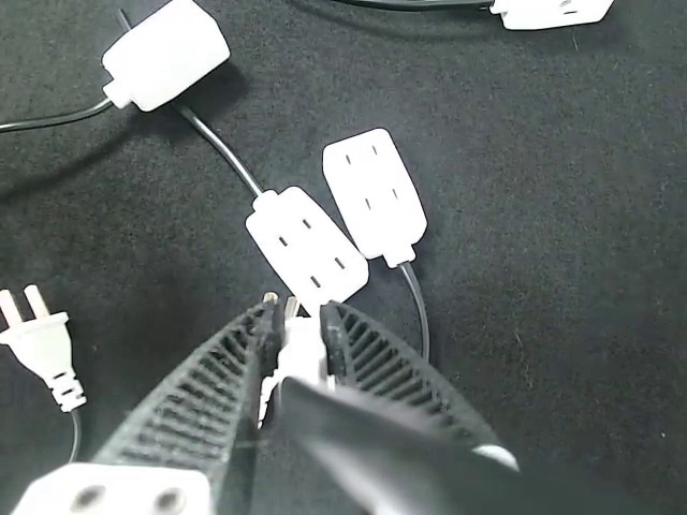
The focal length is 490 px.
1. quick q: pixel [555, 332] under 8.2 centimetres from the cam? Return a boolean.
False
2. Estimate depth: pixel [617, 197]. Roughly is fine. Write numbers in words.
Twenty-one centimetres.
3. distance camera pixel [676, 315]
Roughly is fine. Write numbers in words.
Twenty centimetres.
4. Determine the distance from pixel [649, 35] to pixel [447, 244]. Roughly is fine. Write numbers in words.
Fourteen centimetres.
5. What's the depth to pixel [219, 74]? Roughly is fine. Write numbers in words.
Twenty-three centimetres.
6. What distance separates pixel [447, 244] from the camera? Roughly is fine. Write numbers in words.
Twenty-one centimetres.
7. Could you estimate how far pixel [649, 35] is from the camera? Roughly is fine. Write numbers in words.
Twenty-three centimetres.
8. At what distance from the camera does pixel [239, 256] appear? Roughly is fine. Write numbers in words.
Twenty-one centimetres.
